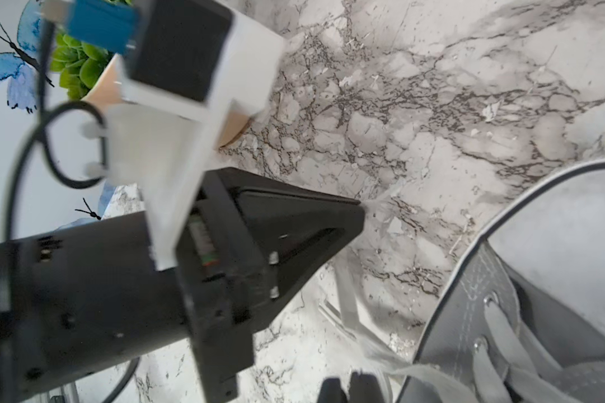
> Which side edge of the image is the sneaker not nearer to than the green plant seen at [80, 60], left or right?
left
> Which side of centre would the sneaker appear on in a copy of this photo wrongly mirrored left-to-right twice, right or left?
right
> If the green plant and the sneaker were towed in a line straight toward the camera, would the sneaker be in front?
yes
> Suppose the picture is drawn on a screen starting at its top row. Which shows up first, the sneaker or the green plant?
the green plant
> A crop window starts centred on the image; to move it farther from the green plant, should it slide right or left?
right
